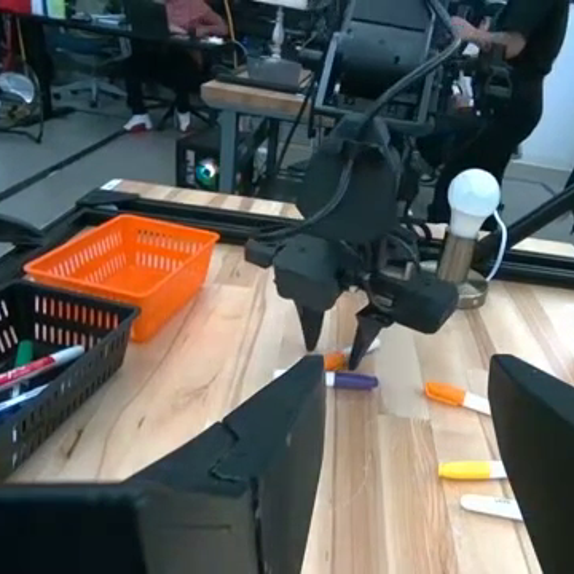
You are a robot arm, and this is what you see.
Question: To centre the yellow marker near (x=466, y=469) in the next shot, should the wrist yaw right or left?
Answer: right

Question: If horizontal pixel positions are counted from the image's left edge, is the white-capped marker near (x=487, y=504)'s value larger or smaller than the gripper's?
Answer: larger

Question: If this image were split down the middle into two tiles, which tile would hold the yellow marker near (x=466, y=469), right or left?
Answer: right

